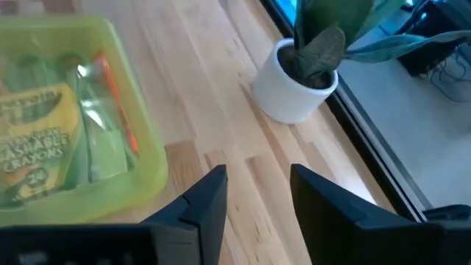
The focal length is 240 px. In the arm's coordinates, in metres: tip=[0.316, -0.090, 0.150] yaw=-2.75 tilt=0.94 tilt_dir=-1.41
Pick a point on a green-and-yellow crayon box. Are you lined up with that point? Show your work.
Green-and-yellow crayon box: pixel (37, 147)
Where the gripper would land if lowered vertically: (199, 232)
Error right in the picture: about -0.145 m
Error up in the picture: about 0.050 m
Picture right, in the arm's axes = (cos(yaw), sin(yaw)) = (cos(-2.75), sin(-2.75)) = (-0.924, -0.382)
Picture up, in the arm's axes = (-sin(yaw), cos(yaw)) = (0.382, -0.924)
Move = error right * picture right + error up * picture up = -0.145 * (-0.924, -0.382) + 0.050 * (0.382, -0.924) = (0.153, 0.009) m
New position = tip + move = (0.316, -0.090) + (0.153, 0.009) = (0.469, -0.081) m
Distance to move = sqrt(0.153^2 + 0.009^2) = 0.153 m
Lined up (within 0.02 m)? 0.153 >= 0.02, so no
